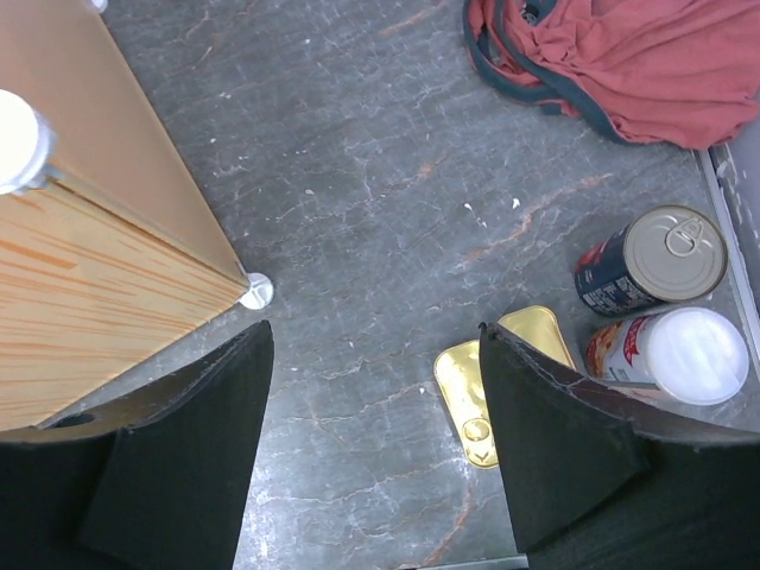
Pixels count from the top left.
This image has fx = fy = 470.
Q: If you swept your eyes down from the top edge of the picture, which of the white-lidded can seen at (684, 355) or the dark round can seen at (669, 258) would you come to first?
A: the dark round can
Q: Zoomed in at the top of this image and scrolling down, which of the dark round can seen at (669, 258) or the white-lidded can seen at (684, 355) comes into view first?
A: the dark round can
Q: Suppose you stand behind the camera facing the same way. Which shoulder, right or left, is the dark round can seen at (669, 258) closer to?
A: right
